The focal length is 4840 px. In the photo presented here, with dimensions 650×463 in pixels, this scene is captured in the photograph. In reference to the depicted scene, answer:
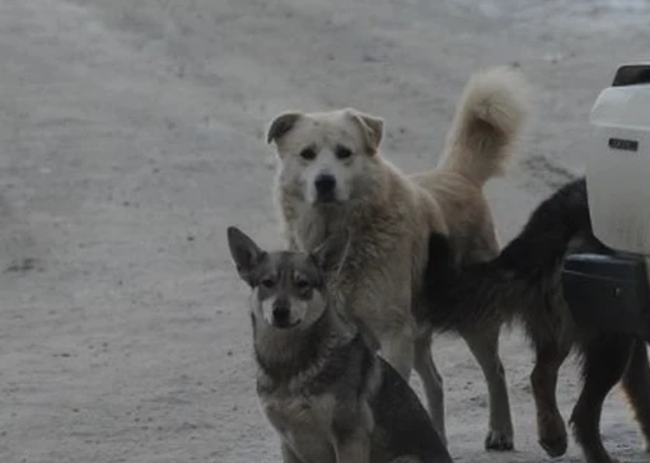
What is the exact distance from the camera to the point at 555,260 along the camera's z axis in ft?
63.3

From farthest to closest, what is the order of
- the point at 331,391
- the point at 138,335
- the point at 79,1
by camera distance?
1. the point at 79,1
2. the point at 138,335
3. the point at 331,391

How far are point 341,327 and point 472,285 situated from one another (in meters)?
2.04

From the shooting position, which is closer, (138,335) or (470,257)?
(470,257)

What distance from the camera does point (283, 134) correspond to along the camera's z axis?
21.1 m

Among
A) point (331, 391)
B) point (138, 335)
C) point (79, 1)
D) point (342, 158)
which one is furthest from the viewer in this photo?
point (79, 1)

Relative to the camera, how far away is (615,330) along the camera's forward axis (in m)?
18.6

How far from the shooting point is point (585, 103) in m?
36.2

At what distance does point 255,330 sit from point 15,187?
614 inches

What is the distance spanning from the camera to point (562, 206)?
19.3 meters

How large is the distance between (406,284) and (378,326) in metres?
0.34

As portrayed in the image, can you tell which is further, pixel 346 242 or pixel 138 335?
pixel 138 335

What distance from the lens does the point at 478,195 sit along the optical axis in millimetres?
22037

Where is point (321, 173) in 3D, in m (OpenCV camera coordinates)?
(-0.02, -0.24, 20.49)

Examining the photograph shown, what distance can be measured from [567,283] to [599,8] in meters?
23.8

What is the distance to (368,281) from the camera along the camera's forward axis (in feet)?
66.5

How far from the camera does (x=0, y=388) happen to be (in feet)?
77.8

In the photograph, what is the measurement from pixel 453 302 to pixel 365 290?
1.38ft

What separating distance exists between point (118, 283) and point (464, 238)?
7353 mm

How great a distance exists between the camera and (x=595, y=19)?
41.6 metres

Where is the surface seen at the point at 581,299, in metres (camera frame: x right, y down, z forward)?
(0.99, 0.26, 18.67)

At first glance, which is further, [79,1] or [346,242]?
[79,1]

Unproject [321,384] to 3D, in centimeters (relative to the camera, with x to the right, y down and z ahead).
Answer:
(-1, 55, 1743)
